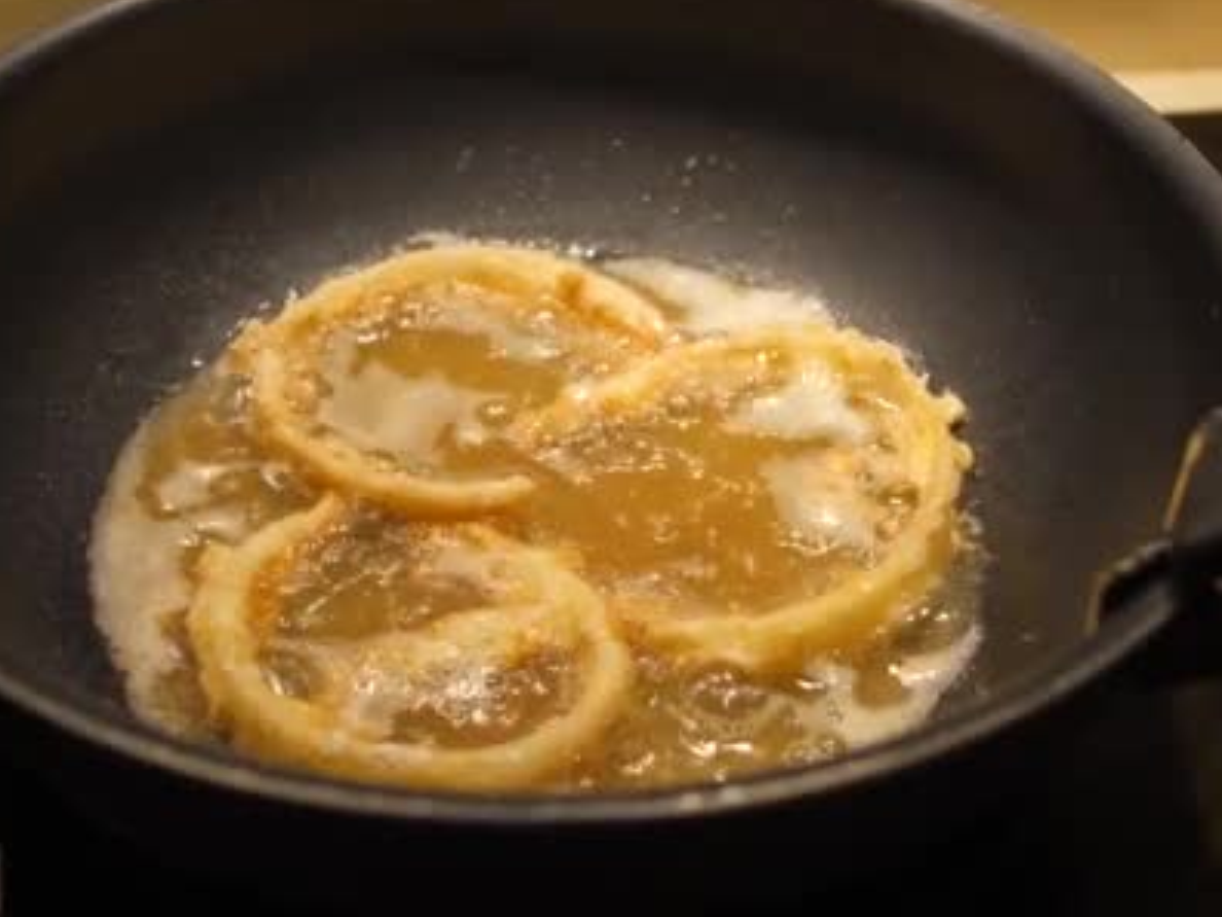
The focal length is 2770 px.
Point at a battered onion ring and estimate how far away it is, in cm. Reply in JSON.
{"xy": [850, 591], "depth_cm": 47.9}
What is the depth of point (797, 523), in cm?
50.8
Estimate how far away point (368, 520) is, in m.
0.506
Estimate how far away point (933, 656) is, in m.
0.481
